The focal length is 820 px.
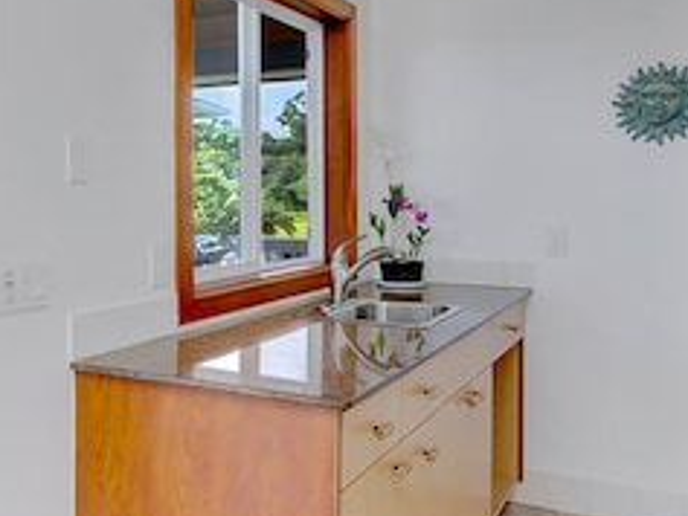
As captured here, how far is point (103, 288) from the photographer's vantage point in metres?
1.98

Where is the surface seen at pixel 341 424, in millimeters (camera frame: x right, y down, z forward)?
(-19, 318, 1632)

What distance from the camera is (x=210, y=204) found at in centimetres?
294

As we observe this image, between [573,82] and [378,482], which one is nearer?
[378,482]

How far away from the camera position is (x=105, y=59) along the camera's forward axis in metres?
1.94

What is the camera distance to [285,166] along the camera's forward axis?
3390 mm

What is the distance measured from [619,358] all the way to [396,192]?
1.07 meters

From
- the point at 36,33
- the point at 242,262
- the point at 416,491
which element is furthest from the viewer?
the point at 242,262

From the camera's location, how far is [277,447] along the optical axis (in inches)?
66.5

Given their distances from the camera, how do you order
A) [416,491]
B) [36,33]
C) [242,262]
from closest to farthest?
[36,33] < [416,491] < [242,262]

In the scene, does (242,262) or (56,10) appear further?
(242,262)

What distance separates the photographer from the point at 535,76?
3468mm

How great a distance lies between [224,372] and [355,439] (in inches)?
13.3

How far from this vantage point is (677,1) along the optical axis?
10.8 ft

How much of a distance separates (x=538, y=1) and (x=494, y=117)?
491mm

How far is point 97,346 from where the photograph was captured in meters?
1.95

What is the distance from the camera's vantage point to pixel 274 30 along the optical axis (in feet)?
10.8

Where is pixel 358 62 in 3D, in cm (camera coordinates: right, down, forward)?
(4, -85, 355)

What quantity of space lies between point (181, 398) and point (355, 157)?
1928mm

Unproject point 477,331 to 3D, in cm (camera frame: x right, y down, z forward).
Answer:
(38, 22, 265)

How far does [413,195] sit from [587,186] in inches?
27.1

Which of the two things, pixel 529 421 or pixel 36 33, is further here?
pixel 529 421

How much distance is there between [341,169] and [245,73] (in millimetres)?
616
